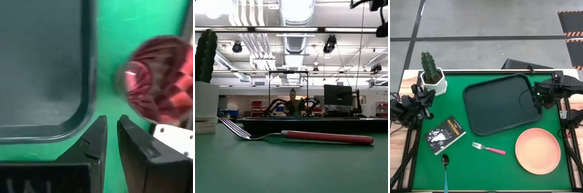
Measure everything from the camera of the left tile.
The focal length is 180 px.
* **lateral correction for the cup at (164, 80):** Right 10.0 centimetres.
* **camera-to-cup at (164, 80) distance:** 29.5 centimetres.
